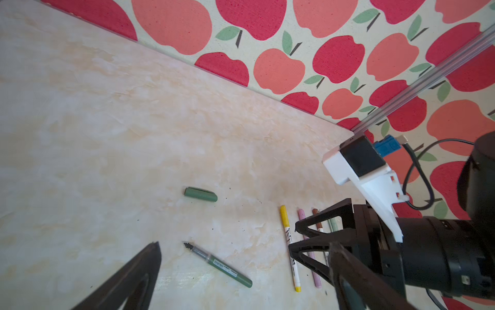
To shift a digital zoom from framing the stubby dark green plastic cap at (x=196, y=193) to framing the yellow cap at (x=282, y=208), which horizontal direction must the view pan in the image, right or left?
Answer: Right.
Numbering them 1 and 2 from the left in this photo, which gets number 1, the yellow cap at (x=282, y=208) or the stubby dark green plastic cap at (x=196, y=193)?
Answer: The stubby dark green plastic cap.
